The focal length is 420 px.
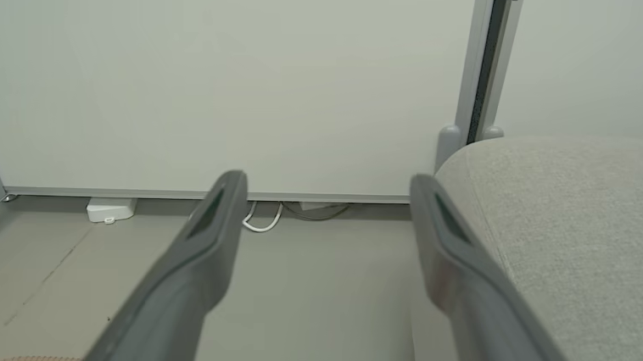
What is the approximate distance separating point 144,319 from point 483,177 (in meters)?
0.41

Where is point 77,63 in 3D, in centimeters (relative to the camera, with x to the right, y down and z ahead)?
(-44.1, -21.1, 74.3)

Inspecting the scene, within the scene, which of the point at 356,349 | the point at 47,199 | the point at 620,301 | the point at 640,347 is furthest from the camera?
the point at 47,199

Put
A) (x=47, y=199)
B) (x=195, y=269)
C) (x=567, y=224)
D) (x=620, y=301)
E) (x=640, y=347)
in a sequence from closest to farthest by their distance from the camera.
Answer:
(x=195, y=269) → (x=640, y=347) → (x=620, y=301) → (x=567, y=224) → (x=47, y=199)

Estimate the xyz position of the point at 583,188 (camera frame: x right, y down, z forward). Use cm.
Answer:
(24.1, 0.7, 37.3)

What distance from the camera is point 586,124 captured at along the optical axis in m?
0.76

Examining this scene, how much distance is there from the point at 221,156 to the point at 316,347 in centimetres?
40.5

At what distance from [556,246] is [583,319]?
0.07m

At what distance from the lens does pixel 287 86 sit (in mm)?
747

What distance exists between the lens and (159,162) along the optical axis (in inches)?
33.36

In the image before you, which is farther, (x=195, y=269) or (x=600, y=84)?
(x=600, y=84)

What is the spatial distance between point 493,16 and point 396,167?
32.4 cm

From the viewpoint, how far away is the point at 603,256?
29.8cm

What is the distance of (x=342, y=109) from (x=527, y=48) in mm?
336

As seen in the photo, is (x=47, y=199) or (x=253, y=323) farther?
(x=47, y=199)

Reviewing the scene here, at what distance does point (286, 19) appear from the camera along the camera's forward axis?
2.242ft

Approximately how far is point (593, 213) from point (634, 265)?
65mm

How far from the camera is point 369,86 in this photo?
2.425 ft

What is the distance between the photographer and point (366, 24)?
68.1 centimetres

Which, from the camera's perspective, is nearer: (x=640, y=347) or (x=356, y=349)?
(x=640, y=347)

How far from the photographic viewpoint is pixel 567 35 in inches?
26.35

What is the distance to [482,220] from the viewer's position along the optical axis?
37.9 cm

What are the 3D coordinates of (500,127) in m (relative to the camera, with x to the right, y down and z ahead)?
(0.338, -0.101, 0.773)
